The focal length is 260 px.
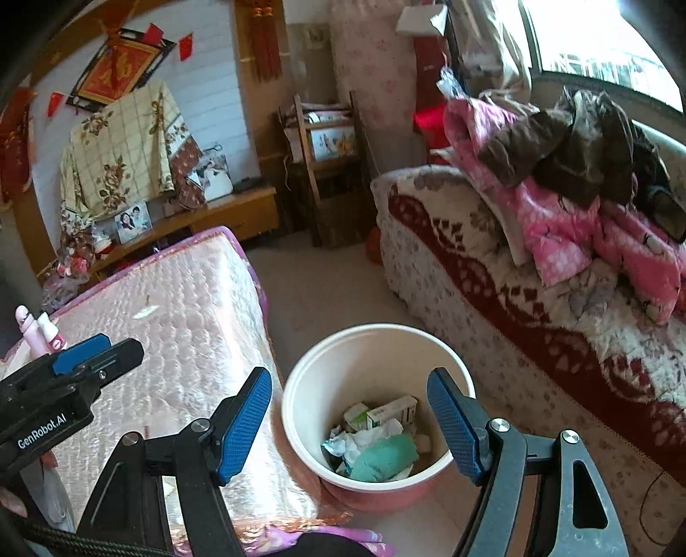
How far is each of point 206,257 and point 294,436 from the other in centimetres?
49.2

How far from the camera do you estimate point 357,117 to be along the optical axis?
1222mm

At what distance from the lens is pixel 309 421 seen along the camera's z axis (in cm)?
41.9

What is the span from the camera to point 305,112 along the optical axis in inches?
44.97

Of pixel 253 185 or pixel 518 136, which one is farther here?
pixel 253 185

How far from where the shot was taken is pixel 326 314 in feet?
3.536

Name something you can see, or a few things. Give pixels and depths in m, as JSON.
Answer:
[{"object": "sofa", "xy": [471, 278], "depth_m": 0.520}, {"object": "bucket", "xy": [300, 385], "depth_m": 0.381}]

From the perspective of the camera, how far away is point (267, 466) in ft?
0.669

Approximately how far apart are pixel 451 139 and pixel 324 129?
957 mm

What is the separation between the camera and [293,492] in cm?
23.8

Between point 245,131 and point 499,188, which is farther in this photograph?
point 245,131

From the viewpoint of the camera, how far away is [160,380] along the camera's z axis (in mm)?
282

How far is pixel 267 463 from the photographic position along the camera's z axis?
0.208 m

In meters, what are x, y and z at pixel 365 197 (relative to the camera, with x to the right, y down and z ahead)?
(0.119, -0.618, 1.448)

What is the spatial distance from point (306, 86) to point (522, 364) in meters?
1.990

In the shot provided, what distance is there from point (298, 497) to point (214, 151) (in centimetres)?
185.4

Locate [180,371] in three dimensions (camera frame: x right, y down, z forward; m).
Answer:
(-0.217, 0.089, 0.294)

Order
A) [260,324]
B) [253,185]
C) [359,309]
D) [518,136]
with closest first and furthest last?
1. [518,136]
2. [260,324]
3. [359,309]
4. [253,185]
